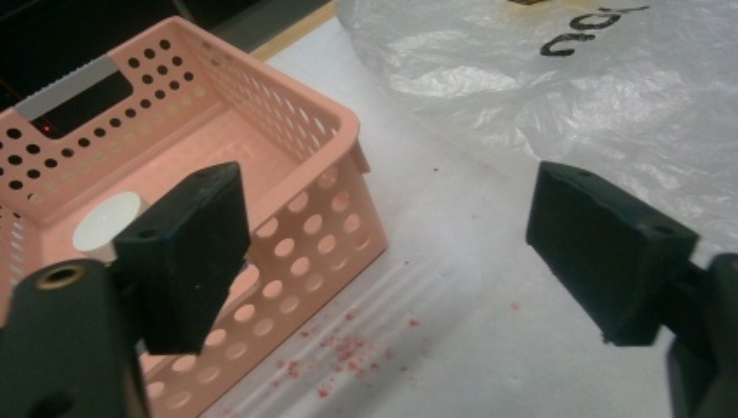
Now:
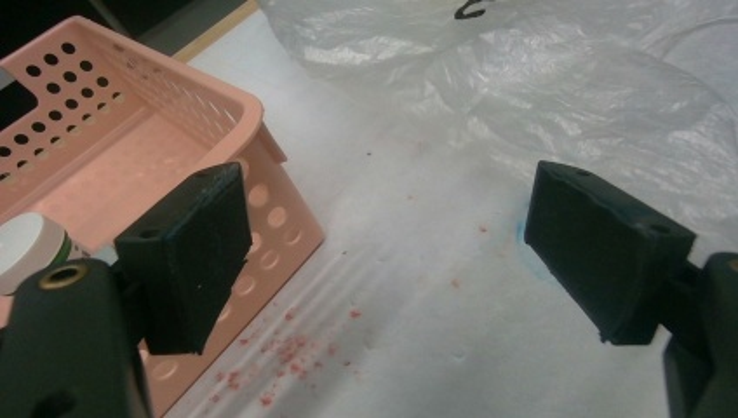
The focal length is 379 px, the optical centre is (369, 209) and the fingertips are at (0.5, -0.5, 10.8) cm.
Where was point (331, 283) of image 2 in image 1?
[392, 289]
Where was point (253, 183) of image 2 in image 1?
[337, 191]
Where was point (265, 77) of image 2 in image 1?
[337, 85]
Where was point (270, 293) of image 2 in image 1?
[333, 292]
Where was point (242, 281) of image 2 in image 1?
[312, 278]
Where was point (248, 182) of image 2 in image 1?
[332, 189]
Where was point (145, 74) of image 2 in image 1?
[227, 69]
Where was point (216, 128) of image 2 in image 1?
[299, 132]
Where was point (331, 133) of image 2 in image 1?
[400, 148]
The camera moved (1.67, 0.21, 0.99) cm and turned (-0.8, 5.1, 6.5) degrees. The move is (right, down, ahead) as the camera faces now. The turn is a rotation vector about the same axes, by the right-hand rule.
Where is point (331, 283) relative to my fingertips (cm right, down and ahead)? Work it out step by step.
Match in image 1: (392, 289)
Lens distortion: small
Corrected for the turn = (392, 289) rotated by (0.8, -5.1, -6.5) degrees = (367, 282)
Disparity in x = 367 - 331 = 36 px
Pixels from centre = 367 - 369 = -2 px
Depth = (focal length * move right - pixels from centre * move ahead) / disparity = (379 * 1.67 - (-2) * 0.99) / 36 = (632.93 - (-1.98)) / 36 = 634.91 / 36 = 17.6 cm
Right of the camera = (x - centre x) * depth / focal length = (331 - 369) * 17.6 / 379 = -1.8 cm
Down from the camera = (y - centre y) * depth / focal length = (283 - 209) * 17.6 / 379 = 3.4 cm
Offset = (right, down, depth) - fingertips = (-1.8, 3.4, 17.6) - (0.5, -0.5, 10.8) = (-2.3, 3.9, 6.8) cm
Between the fingers? no
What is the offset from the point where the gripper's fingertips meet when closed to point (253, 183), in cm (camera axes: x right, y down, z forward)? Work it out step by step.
Match in image 1: (337, 191)
Lens distortion: small
Corrected for the turn = (337, 191) rotated by (0.8, -5.1, -6.5) degrees = (301, 191)
Disparity in x = 301 - 253 = 48 px
Pixels from centre = 301 - 369 = -68 px
Depth = (focal length * move right - pixels from centre * move ahead) / disparity = (379 * 1.67 - (-68) * 0.99) / 48 = (632.93 - (-67.32)) / 48 = 700.25 / 48 = 14.6 cm
Right of the camera = (x - centre x) * depth / focal length = (253 - 369) * 14.6 / 379 = -4.5 cm
Down from the camera = (y - centre y) * depth / focal length = (183 - 209) * 14.6 / 379 = -1.0 cm
Offset = (right, down, depth) - fingertips = (-4.5, -1.0, 14.6) - (0.5, -0.5, 10.8) = (-5.0, -0.5, 3.8) cm
Between the fingers? no
